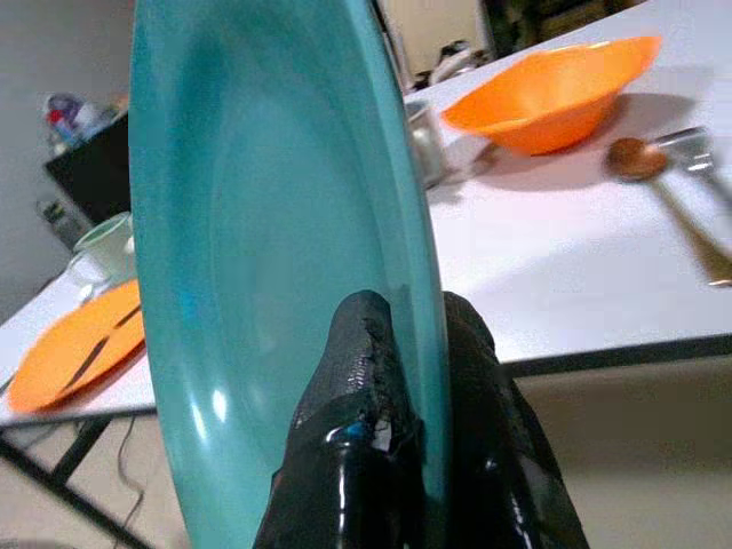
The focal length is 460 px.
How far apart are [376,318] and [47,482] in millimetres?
982

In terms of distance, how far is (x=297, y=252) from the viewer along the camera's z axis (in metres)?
0.14

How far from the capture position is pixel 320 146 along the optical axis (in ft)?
0.37

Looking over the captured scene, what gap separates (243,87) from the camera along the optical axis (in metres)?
0.14

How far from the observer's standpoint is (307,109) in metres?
0.11

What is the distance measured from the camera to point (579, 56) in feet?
1.55

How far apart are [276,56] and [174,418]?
163 mm

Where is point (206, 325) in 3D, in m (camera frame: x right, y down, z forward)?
(-0.071, 0.024, 0.207)

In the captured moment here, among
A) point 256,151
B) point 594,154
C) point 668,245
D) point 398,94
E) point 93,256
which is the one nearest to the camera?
point 398,94

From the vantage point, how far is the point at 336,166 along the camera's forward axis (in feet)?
0.35

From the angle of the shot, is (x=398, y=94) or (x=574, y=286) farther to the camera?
(x=574, y=286)

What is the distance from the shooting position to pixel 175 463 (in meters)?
0.20

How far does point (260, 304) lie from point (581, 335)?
0.19 m

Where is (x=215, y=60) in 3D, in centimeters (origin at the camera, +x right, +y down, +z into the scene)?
(-4.7, -6.5, 14.3)

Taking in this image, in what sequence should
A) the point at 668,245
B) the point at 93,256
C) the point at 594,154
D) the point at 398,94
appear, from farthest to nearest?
1. the point at 93,256
2. the point at 594,154
3. the point at 668,245
4. the point at 398,94

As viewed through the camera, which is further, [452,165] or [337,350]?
[452,165]

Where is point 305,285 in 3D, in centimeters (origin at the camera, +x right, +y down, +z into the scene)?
(-1.7, 0.4, 13.5)

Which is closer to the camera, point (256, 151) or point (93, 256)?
point (256, 151)

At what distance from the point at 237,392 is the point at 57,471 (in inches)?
32.31

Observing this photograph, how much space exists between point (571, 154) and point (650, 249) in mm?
164

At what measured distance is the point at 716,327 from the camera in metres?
0.23

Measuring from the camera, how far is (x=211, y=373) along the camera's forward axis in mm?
206
